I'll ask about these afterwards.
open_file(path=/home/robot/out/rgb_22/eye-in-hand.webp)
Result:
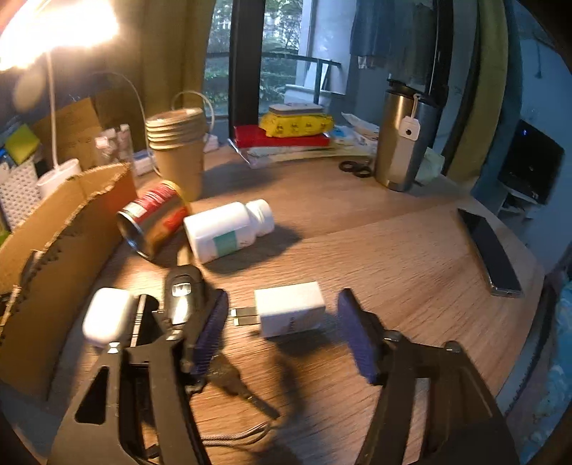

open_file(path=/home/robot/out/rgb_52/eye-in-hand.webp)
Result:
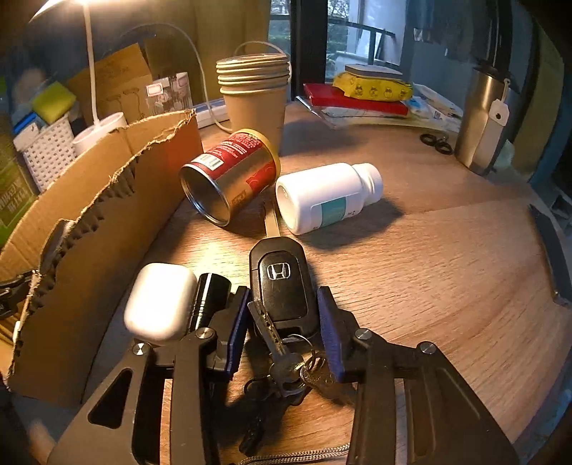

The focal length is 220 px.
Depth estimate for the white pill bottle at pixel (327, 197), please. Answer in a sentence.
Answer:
Looking through the camera, the white pill bottle at pixel (327, 197) is about 0.136 m away.
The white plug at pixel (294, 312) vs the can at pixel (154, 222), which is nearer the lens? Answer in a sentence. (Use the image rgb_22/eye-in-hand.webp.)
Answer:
From the camera's viewpoint, the closer of the white plug at pixel (294, 312) and the can at pixel (154, 222) is the white plug.
